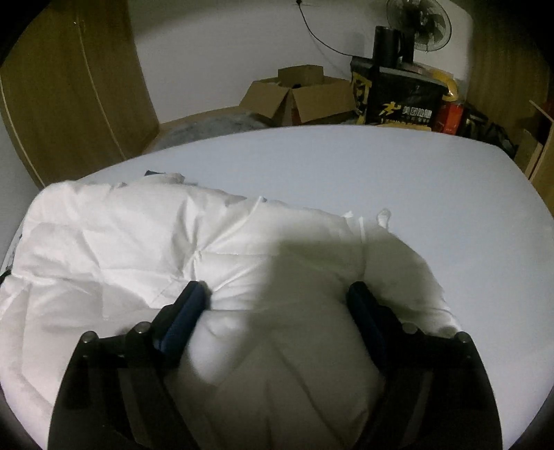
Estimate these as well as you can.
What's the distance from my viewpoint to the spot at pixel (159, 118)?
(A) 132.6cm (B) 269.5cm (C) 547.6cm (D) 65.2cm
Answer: A
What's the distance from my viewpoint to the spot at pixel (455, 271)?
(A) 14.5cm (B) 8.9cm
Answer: A
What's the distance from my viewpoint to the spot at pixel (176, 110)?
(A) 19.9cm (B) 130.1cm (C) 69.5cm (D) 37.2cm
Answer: B
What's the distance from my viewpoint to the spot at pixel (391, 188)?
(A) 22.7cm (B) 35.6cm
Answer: A
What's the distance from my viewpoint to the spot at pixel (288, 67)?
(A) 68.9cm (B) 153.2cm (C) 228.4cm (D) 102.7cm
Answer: D
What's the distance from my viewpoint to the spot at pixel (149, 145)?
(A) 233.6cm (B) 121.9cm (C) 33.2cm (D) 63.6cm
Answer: B
